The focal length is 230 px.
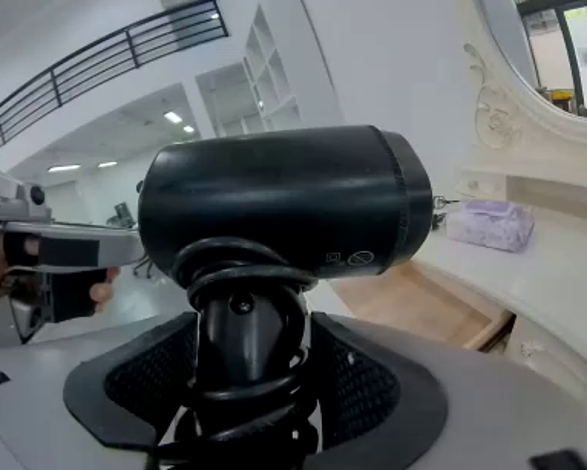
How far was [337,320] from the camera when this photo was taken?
95 mm

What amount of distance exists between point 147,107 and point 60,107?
5.268 feet

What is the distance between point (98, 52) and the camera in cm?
223.5

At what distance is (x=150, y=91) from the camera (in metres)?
2.696

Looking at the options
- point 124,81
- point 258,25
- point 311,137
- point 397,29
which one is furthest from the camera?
point 124,81

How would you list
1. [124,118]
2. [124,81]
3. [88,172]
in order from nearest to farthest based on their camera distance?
1. [124,81]
2. [124,118]
3. [88,172]

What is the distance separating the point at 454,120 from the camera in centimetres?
66.9

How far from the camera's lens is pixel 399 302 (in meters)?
0.555

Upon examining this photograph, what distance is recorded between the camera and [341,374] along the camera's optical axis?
78 mm

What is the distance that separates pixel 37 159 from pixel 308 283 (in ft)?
18.292

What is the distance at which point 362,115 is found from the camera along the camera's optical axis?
1.146 meters

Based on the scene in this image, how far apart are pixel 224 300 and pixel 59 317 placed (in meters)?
0.211

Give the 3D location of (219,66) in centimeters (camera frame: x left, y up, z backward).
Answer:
(105.1, 259.4, -286.5)

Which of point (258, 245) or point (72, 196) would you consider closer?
point (258, 245)

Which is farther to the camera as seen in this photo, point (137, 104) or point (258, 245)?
point (137, 104)

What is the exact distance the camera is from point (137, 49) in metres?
2.452

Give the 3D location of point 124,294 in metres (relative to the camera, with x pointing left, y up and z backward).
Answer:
(1.960, -0.779, -2.293)

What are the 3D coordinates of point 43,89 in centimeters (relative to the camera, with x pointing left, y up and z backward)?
(428.1, 246.6, -208.0)

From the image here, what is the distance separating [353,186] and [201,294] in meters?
0.072

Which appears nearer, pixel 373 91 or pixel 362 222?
pixel 362 222

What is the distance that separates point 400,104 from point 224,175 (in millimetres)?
1052

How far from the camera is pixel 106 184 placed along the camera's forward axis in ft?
13.488

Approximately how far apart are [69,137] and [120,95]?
4.147 feet
